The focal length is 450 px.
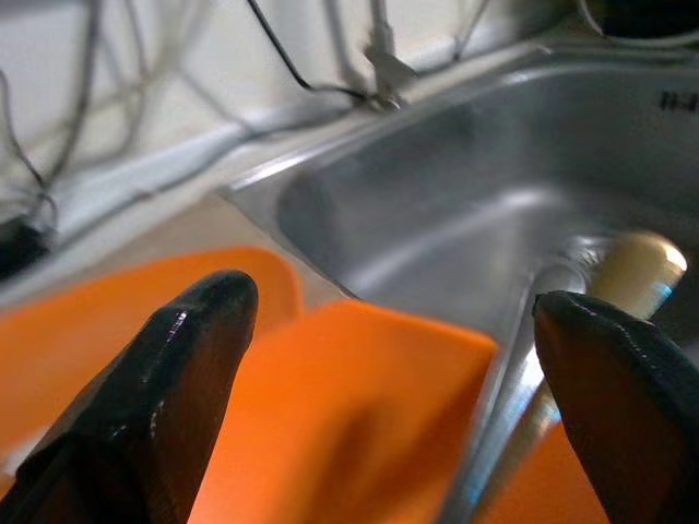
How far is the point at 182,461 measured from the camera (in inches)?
2.58

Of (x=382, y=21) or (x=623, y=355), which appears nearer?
(x=623, y=355)

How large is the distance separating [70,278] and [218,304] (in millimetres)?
330

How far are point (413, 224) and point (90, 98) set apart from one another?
369mm

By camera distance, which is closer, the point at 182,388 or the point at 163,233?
the point at 182,388

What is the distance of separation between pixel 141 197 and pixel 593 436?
0.450 metres

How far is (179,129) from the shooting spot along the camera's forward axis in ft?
1.524

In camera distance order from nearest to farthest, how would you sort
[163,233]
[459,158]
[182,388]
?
[182,388], [163,233], [459,158]

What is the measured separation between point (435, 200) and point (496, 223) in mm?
100

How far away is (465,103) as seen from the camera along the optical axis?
53.8cm

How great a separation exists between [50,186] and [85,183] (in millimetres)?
30

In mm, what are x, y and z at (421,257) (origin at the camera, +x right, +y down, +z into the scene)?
(87, -7, 567)

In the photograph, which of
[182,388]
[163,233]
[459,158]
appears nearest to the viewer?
[182,388]

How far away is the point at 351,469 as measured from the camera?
6.36 inches

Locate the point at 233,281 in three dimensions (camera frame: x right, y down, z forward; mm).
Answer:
(-25, 4, 95)

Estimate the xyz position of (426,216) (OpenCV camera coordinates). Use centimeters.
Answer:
(9.5, -5.9, 57.3)

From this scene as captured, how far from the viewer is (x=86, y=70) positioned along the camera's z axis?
389 millimetres

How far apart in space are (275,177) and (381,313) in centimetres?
29.7

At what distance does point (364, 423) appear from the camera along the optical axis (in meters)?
0.166

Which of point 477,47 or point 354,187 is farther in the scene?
point 477,47

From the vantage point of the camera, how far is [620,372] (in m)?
0.070

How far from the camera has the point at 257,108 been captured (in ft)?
1.651

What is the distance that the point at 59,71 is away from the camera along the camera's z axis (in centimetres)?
37.7
